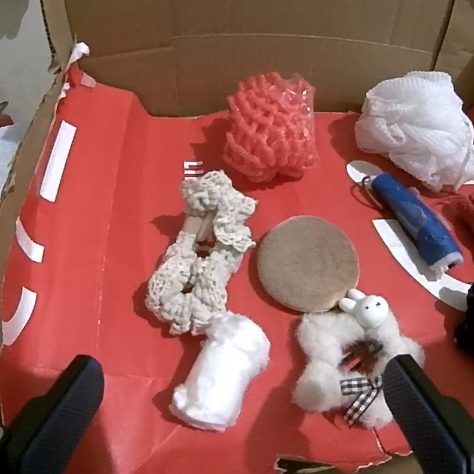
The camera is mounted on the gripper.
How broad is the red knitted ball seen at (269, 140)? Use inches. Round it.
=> It's about 2 in across.
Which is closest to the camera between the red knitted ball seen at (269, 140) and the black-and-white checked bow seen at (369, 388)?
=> It's the black-and-white checked bow.
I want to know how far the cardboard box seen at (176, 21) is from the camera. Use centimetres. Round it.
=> About 20 cm from the camera.
